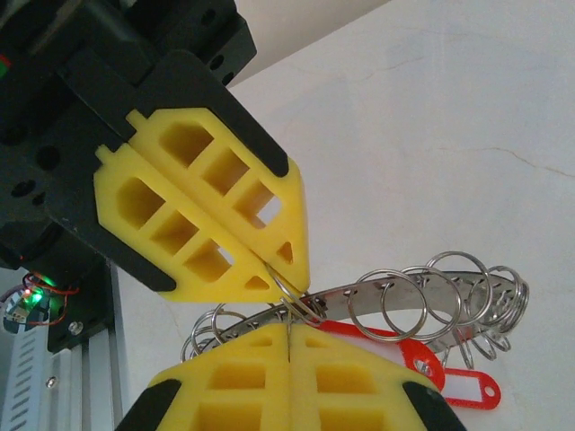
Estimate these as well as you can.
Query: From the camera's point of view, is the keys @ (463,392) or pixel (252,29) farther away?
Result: The farther one is pixel (252,29).
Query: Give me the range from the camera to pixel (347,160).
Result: 39.8cm.
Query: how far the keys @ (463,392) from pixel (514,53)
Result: Straight line: 41.0cm.
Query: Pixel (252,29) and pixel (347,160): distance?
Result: About 37.5cm.
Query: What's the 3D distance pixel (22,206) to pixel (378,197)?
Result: It comes to 29.9cm.
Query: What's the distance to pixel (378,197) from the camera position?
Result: Its depth is about 35.0cm.
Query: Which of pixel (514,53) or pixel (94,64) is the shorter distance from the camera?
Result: Pixel (94,64) is closest.
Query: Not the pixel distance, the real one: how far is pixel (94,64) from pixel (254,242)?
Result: Best guess: 5.7cm.
